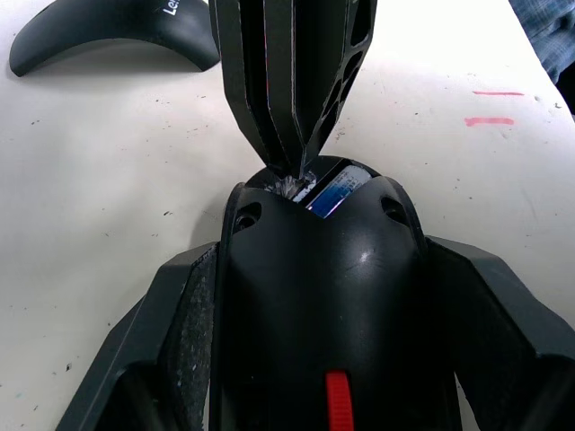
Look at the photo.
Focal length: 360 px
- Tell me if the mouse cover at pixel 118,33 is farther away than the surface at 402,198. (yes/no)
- yes
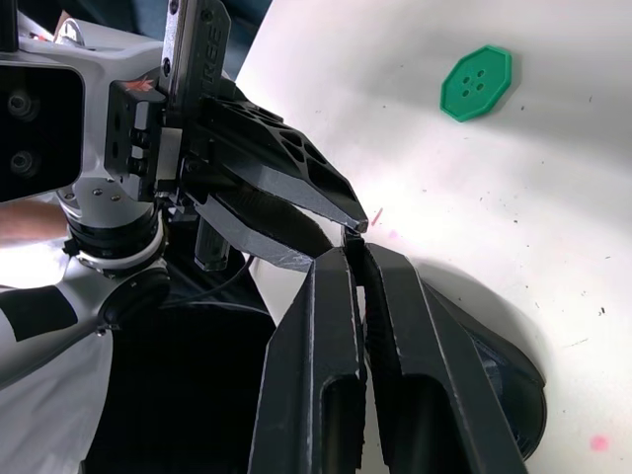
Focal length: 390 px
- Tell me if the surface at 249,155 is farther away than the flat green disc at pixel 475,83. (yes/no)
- no
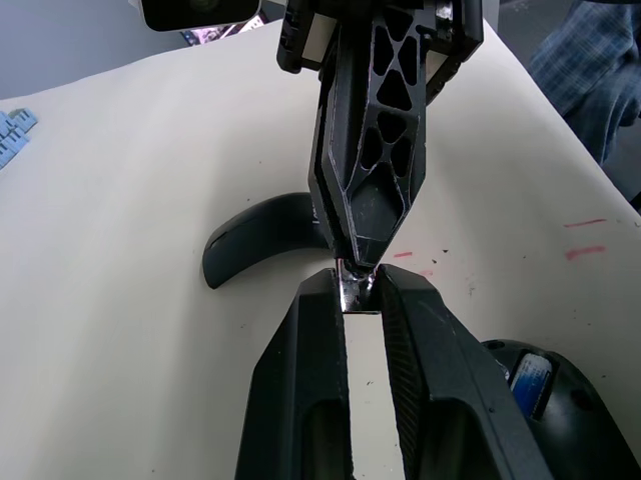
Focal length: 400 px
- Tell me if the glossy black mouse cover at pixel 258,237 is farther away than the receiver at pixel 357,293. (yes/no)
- yes
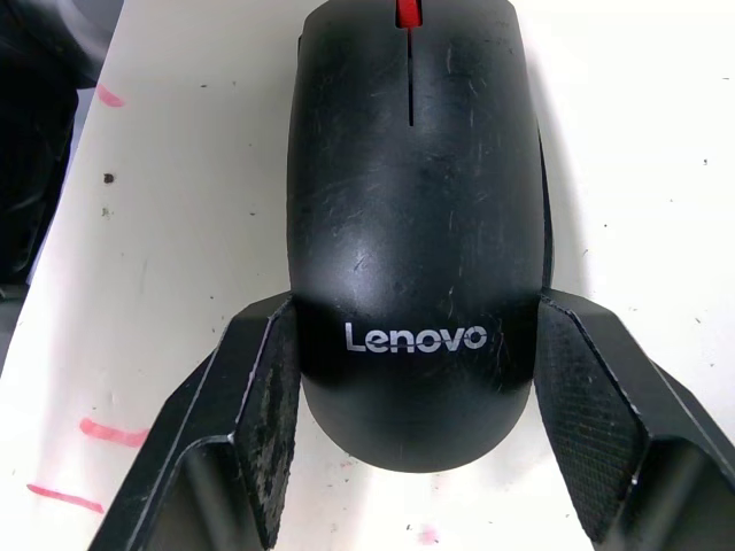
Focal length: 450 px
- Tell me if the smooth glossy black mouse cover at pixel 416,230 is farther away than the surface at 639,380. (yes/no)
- yes
